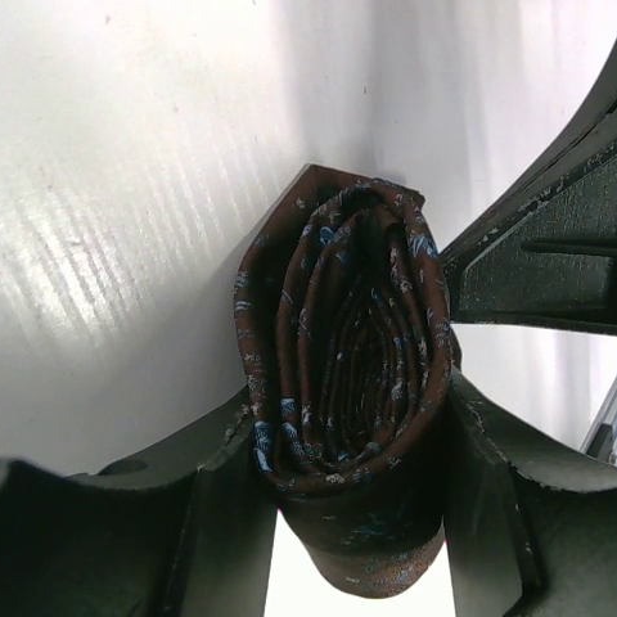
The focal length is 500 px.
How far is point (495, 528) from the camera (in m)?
0.07
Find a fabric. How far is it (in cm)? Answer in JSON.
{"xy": [348, 347], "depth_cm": 13.2}
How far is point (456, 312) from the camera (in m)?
0.15
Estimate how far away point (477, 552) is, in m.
0.08
